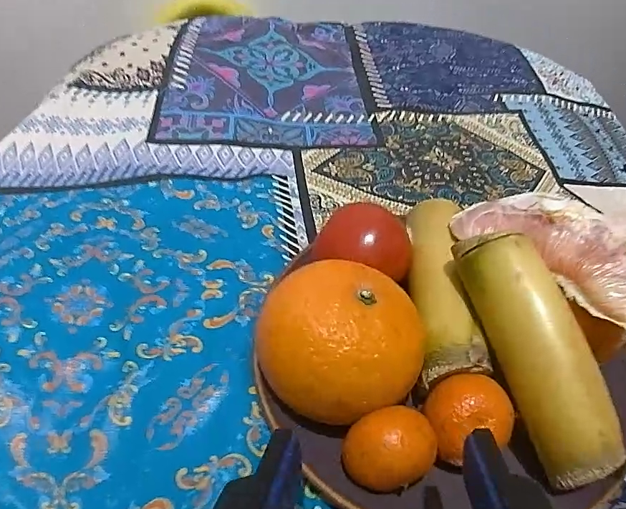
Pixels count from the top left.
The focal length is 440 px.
How far away from the viewer does the surface at x=72, y=205 sit?
A. 285 mm
B. 688 mm
C. 183 mm
D. 442 mm
A

How far away from the viewer does the surface at x=281, y=230 sit?
A. 2879 mm
B. 276 mm
C. 603 mm
D. 1318 mm
B

How far away from the viewer does the surface at x=101, y=382 sit?
A. 51 mm
B. 27 mm
C. 183 mm
D. 97 mm
C

How far away from the viewer does the surface at x=149, y=457 sit?
A. 91 mm
B. 160 mm
C. 30 mm
D. 52 mm
B

How far away from the viewer does the surface at x=84, y=467 sit?
A. 157 mm
B. 75 mm
C. 17 mm
D. 36 mm
A

How far away from the viewer does the surface at x=257, y=174 sit?
A. 167 mm
B. 333 mm
C. 667 mm
B

Length of the straight line joining the surface at x=149, y=457 and the surface at x=72, y=205?
A. 202 mm
B. 579 mm
C. 979 mm
D. 342 mm
A

